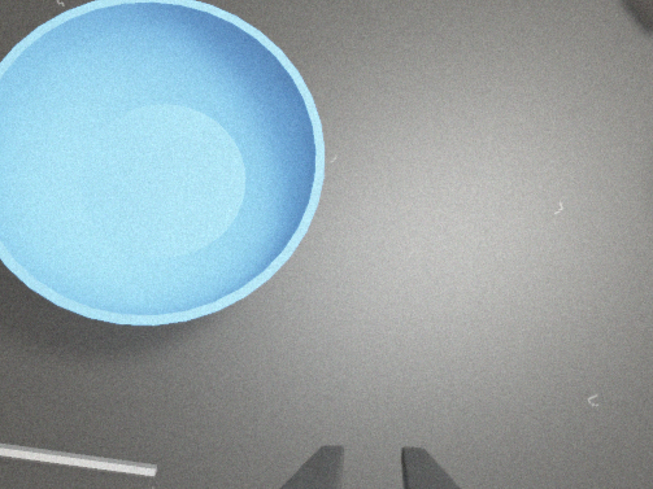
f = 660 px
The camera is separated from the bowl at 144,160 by 24.9 centimetres.
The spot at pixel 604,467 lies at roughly 25.4 centimetres from the camera.
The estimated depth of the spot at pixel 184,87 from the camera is 25.2 centimetres.
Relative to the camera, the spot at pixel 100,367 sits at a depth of 23.8 centimetres.
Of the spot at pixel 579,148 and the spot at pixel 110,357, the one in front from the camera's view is the spot at pixel 110,357.
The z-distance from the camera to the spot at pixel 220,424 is 24.0 centimetres.
